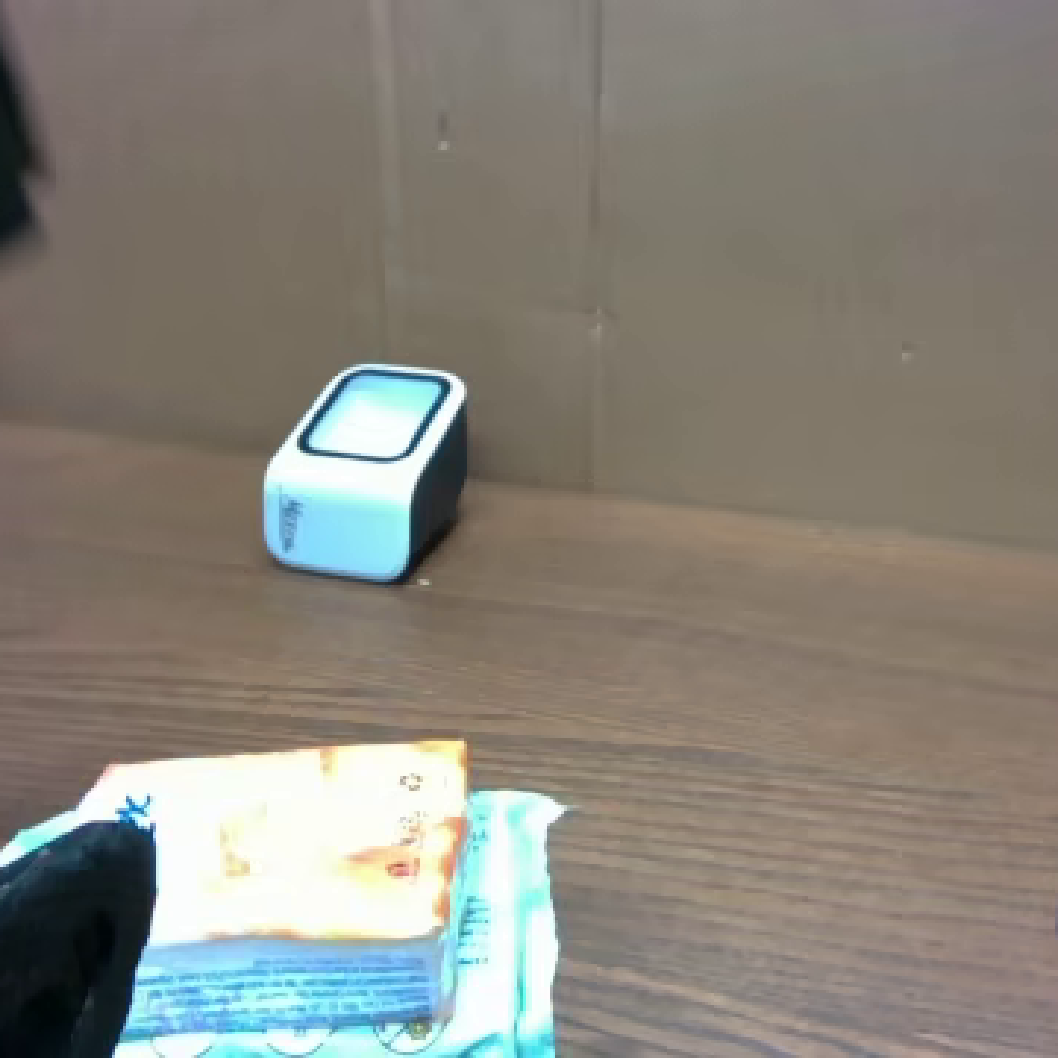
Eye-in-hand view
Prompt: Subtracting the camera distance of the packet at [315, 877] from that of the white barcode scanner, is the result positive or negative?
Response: positive

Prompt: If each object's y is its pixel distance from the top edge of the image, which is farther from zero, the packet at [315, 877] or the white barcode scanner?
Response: the packet

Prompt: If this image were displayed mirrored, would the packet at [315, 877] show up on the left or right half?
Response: right

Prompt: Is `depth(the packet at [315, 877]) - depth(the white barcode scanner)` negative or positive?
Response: negative

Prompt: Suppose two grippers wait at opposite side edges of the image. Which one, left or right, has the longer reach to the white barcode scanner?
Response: right

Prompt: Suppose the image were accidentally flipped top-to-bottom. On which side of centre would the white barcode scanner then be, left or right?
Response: left

